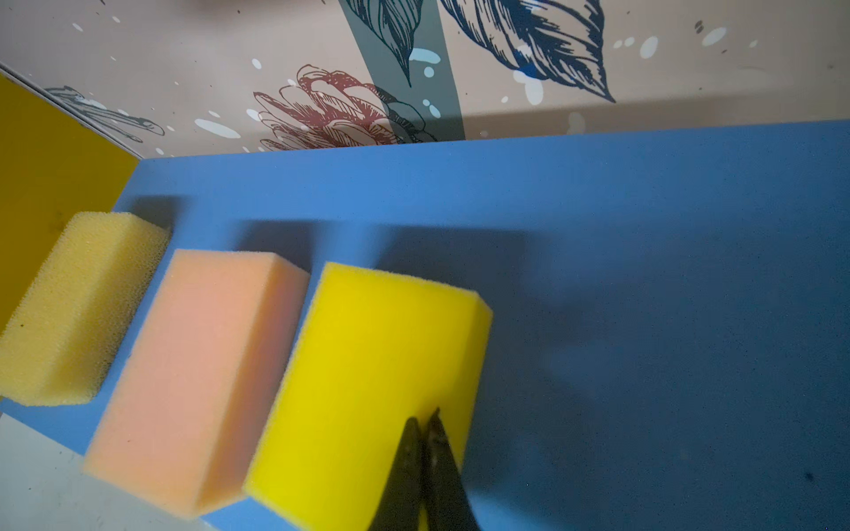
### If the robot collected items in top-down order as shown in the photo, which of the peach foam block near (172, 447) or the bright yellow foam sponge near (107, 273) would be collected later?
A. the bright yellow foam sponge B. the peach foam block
B

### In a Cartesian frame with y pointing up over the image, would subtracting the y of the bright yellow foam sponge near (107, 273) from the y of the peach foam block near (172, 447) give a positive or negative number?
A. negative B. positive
A

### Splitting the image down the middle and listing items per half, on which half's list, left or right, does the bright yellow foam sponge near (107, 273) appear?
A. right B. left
B

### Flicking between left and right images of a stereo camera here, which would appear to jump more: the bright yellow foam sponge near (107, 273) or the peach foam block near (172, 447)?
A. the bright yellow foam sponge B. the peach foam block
B

